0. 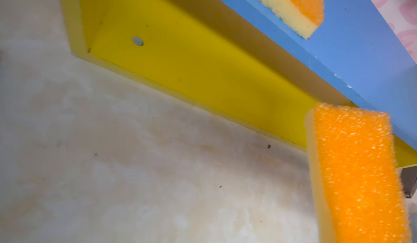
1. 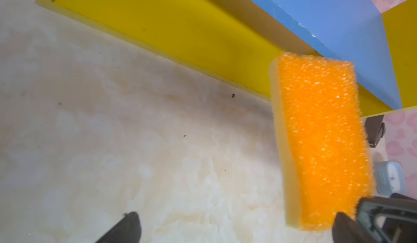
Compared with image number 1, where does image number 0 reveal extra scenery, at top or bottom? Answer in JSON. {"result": "top"}
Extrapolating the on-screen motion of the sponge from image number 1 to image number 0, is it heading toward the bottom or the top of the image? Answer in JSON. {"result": "the bottom"}
